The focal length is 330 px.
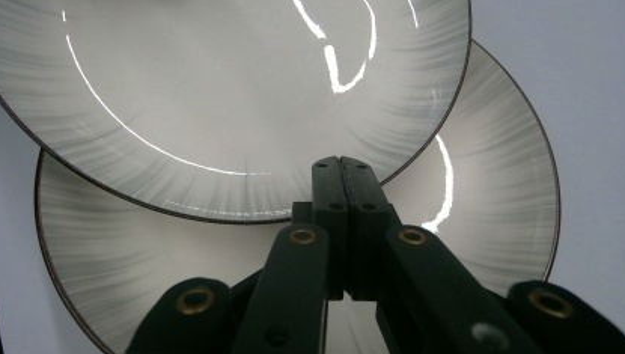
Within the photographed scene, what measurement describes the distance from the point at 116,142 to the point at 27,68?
3.4 cm

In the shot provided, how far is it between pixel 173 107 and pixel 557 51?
240 millimetres

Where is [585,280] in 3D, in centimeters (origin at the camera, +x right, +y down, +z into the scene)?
(11.6, 4.4, 13.8)

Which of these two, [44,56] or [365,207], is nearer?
[365,207]

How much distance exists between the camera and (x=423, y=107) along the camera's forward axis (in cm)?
13.0

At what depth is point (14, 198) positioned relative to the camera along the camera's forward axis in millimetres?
140

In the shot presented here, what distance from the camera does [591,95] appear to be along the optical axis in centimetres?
19.6

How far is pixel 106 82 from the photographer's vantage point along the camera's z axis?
13.1 centimetres

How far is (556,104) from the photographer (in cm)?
19.0

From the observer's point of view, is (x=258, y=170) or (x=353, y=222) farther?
(x=258, y=170)

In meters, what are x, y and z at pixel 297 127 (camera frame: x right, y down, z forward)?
(-0.007, -0.022, 0.147)

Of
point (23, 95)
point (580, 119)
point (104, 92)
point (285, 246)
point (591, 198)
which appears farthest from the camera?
point (580, 119)

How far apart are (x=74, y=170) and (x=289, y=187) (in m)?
0.071

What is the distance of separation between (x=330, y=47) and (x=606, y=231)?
6.16 inches

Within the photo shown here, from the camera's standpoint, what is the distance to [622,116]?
18.8 centimetres

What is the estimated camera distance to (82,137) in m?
0.108

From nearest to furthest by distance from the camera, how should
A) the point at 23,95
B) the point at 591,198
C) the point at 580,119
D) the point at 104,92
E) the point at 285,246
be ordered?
the point at 285,246 < the point at 23,95 < the point at 104,92 < the point at 591,198 < the point at 580,119

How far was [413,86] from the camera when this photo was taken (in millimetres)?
140

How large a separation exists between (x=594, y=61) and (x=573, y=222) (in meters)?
0.129

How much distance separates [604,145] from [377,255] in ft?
0.592

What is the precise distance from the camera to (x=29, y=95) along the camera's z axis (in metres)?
0.103

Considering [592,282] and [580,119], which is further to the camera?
[580,119]

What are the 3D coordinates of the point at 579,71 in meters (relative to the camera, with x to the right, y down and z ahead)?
(0.169, -0.067, 0.206)
